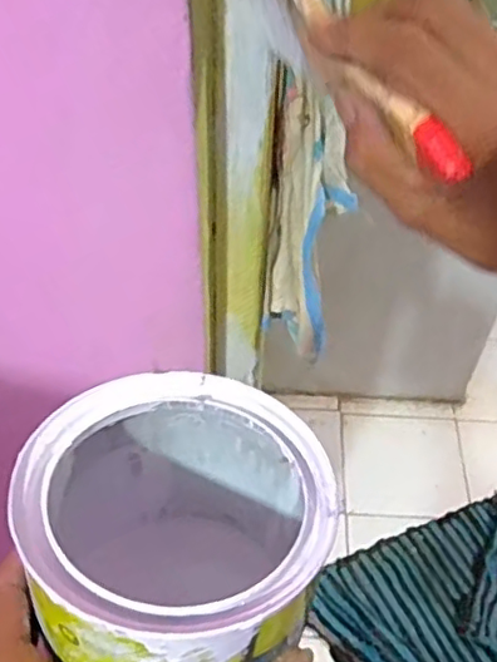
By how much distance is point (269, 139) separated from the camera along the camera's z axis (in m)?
0.450

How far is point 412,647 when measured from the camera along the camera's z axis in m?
1.341

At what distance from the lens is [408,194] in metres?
0.302

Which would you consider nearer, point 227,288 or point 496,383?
point 227,288

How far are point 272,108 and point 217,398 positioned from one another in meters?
0.229

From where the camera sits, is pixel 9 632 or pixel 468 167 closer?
pixel 9 632

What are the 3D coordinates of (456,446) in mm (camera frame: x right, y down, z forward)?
(511, 287, 1717)

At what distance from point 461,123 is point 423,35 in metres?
0.035

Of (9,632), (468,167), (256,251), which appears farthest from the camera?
(256,251)

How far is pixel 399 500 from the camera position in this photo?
162.5 centimetres

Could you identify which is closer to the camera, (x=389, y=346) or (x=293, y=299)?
(x=293, y=299)

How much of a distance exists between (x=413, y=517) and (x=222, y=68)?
1.368 m

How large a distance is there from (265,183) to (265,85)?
69 mm

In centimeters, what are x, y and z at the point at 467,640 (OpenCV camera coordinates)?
(44.4, 62.7, 137.1)

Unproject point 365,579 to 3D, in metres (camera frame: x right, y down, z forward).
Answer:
(0.248, 0.528, 1.453)

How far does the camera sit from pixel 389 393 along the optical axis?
6.059 ft

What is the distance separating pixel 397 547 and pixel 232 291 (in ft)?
3.848

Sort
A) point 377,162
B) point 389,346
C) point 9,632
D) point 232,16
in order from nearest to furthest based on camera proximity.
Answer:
point 9,632 → point 377,162 → point 232,16 → point 389,346

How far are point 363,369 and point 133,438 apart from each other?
62.39 inches

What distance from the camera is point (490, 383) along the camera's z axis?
183.2cm

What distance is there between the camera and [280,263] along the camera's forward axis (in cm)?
53.2

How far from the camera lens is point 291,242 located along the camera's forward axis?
52.0cm

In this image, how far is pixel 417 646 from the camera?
1342 millimetres
